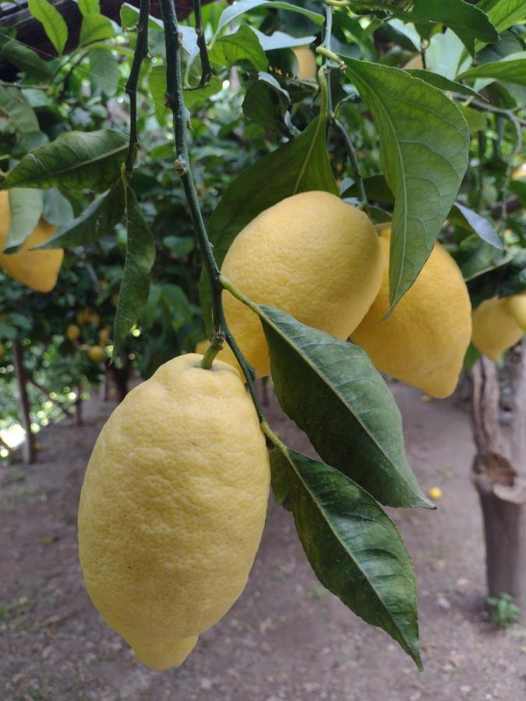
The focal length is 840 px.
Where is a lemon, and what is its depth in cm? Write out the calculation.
Pixel: (174, 508)
Opposite edges: (146, 664), (200, 356)
Apparent span = √((200 − 146)² + (664 − 356)²) = 313 px
Real span ≈ 12.3 cm
Distance = focal length × real span / apparent span = 840 × 12.3 / 313 = 33.0 cm
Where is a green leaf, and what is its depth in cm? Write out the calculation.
Pixel: (414, 160)
Opposite edges: (404, 71), (407, 290)
Apparent span = √((407 − 404)² + (290 − 71)²) = 219 px
Real span ≈ 9.1 cm
Distance = focal length × real span / apparent span = 840 × 9.1 / 219 = 34.9 cm
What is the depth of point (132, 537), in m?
0.32
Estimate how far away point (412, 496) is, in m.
0.33
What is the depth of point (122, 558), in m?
0.32
